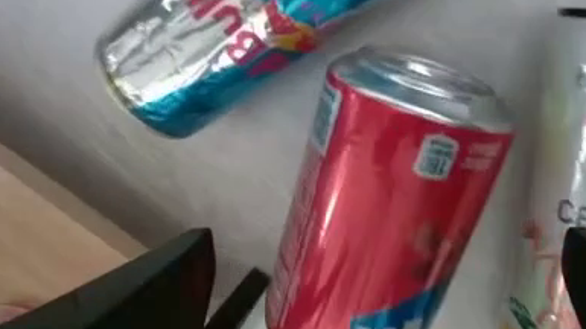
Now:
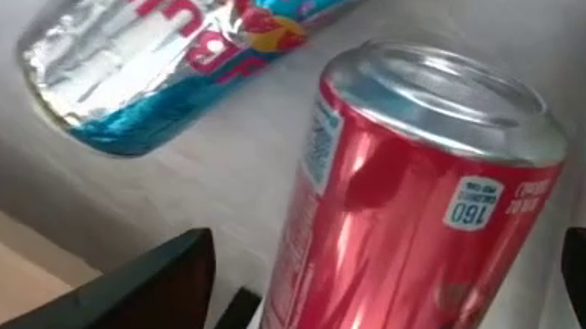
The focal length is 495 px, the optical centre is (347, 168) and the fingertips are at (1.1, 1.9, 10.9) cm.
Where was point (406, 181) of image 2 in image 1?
[388, 141]
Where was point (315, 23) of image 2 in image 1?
[325, 29]
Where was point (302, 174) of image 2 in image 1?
[310, 145]
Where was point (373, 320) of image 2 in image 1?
[361, 261]
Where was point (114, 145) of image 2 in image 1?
[164, 124]
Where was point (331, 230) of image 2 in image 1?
[329, 183]
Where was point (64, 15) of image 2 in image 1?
[137, 20]
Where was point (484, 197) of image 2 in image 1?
[444, 152]
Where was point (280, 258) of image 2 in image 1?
[290, 221]
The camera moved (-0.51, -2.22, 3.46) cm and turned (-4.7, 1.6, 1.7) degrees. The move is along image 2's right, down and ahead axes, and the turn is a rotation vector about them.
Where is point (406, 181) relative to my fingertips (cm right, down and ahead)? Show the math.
Same point in image 1: (388, 141)
Lens distortion: small
Corrected for the turn = (388, 141) rotated by (4.7, -1.6, -1.7) degrees = (373, 99)
Parallax in y = 99 - 181 = -82 px
Pixels from centre = 99 - 168 = -69 px
Depth = (focal length * move down - pixels from centre * move ahead) / parallax = (495 * (-2.22) - (-69) * 3.46) / (-82) = (-1098.9 - (-238.74)) / (-82) = -860.16 / (-82) = 10.5 cm
Right of the camera = (x - centre x) * depth / focal length = (406 - 347) * 10.5 / 495 = 1.3 cm
Down from the camera = (y - centre y) * depth / focal length = (181 - 168) * 10.5 / 495 = 0.3 cm
Offset = (right, down, depth) - fingertips = (1.3, 0.3, 10.5) - (1.1, 1.9, 10.9) = (0.2, -1.6, -0.4) cm
Between the fingers? maybe
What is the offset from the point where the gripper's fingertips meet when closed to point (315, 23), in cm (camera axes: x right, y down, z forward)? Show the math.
Same point in image 1: (325, 29)
Lens distortion: small
Corrected for the turn = (325, 29) rotated by (4.7, -1.6, -1.7) degrees = (305, -15)
Parallax in y = -15 - 23 = -38 px
Pixels from centre = -15 - 168 = -183 px
Depth = (focal length * move down - pixels from centre * move ahead) / parallax = (495 * (-2.22) - (-183) * 3.46) / (-38) = (-1098.9 - (-633.18)) / (-38) = -465.72 / (-38) = 12.3 cm
Right of the camera = (x - centre x) * depth / focal length = (315 - 347) * 12.3 / 495 = -0.8 cm
Down from the camera = (y - centre y) * depth / focal length = (23 - 168) * 12.3 / 495 = -3.6 cm
Offset = (right, down, depth) - fingertips = (-0.8, -3.6, 12.3) - (1.1, 1.9, 10.9) = (-1.9, -5.5, 1.4) cm
Between the fingers? no
